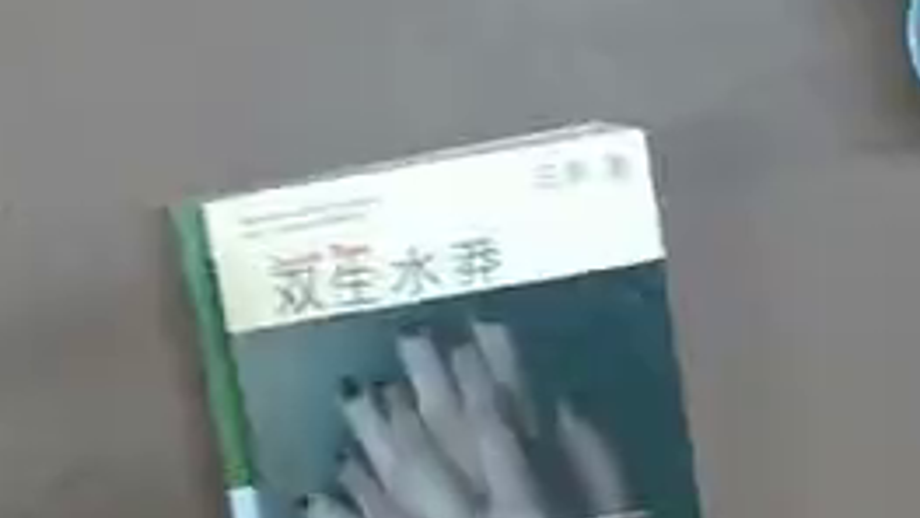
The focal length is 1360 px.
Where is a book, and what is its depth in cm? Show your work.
Position in the image: (439, 337)
Endpoints: (229, 497), (684, 421)
Size in the image = sqrt((684 - 229)^2 + (497 - 421)^2) = 461 px
Actual size ≈ 17.7 cm
Distance from the camera = focal length * actual size / size in the image = 1360 * 17.7 / 461 = 52.2 cm
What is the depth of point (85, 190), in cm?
55.4
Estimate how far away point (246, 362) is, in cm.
51.1
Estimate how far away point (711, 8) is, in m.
0.560
